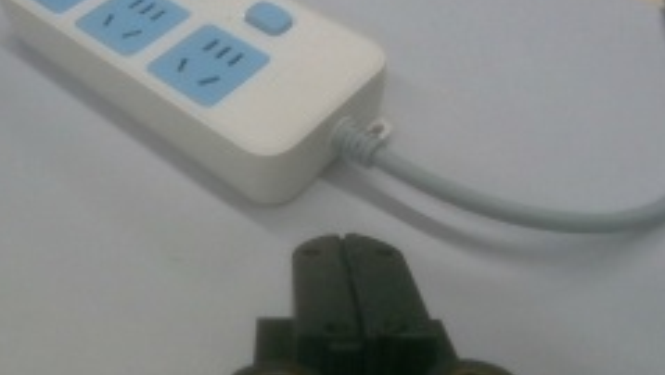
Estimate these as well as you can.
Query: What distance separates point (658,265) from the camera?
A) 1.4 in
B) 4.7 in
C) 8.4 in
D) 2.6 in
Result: C)
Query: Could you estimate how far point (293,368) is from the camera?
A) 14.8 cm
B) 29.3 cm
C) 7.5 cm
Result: C)
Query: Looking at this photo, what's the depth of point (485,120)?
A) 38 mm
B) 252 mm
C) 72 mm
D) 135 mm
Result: B)
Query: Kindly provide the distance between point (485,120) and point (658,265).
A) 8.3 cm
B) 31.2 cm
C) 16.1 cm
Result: A)
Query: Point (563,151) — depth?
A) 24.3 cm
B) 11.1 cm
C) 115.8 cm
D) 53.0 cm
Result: A)
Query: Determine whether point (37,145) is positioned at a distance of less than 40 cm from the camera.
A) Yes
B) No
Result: A)
